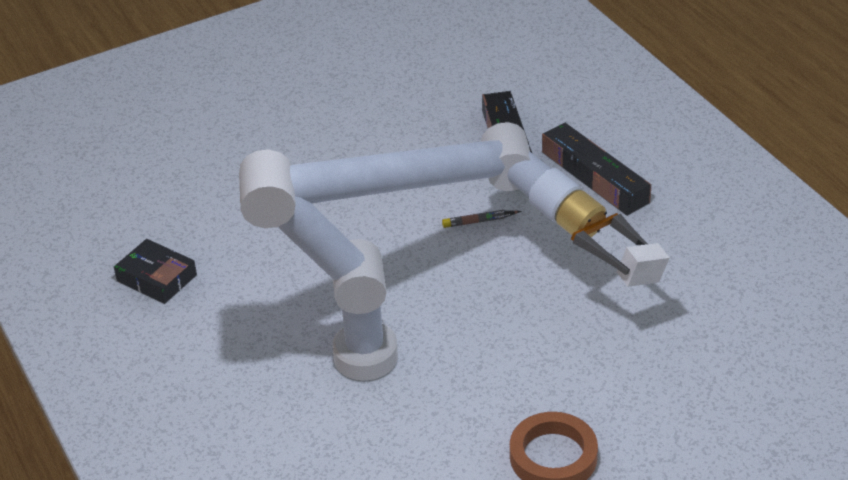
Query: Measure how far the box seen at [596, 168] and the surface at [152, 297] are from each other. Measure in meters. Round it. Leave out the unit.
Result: 0.7
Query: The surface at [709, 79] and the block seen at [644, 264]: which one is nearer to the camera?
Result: block seen at [644, 264]
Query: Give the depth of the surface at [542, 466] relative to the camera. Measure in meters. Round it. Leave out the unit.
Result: 1.9
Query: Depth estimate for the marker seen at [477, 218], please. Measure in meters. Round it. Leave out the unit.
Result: 2.3
